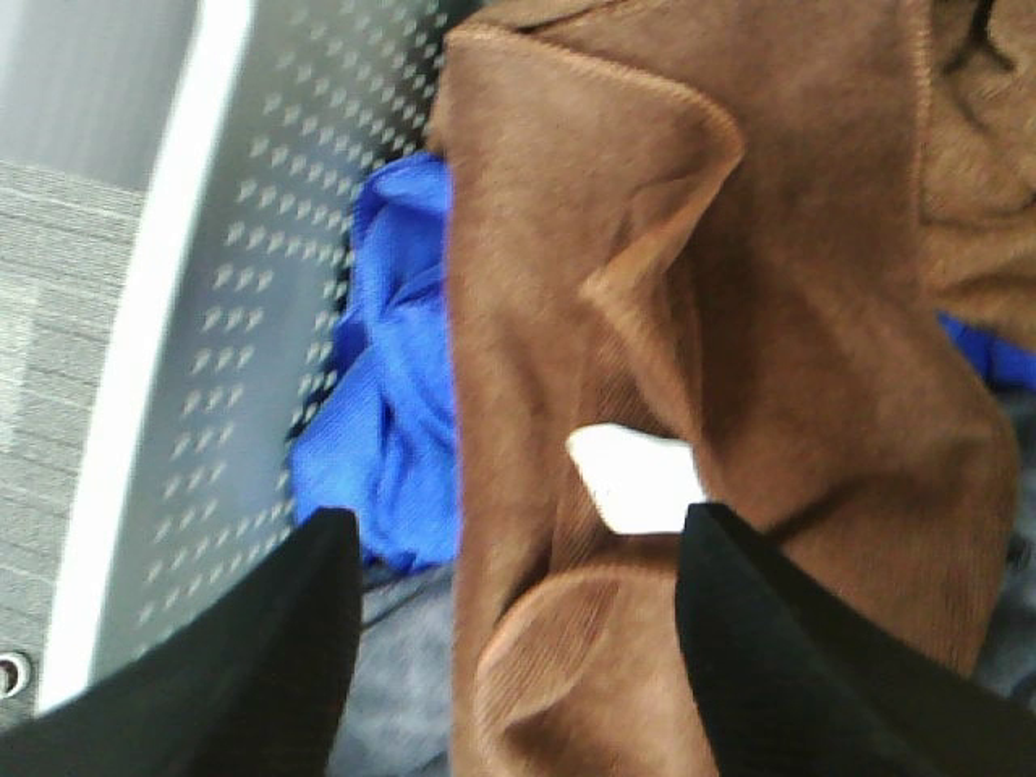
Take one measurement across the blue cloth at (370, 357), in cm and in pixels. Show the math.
Physical size: about 12.3 cm
Edge pixels: (367, 176), (374, 561)
Size in pixels = sqrt((374 - 367)^2 + (561 - 176)^2) = 385 px
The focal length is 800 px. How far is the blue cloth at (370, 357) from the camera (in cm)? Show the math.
Depth = focal length * physical size / size in pixels = 800 * 12.3 / 385 = 25.6 cm
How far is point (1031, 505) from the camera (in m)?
0.227
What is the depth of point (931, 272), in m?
0.220
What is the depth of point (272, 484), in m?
0.244
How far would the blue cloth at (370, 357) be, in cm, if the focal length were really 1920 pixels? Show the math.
Depth = focal length * physical size / size in pixels = 1920 * 12.3 / 385 = 61.3 cm
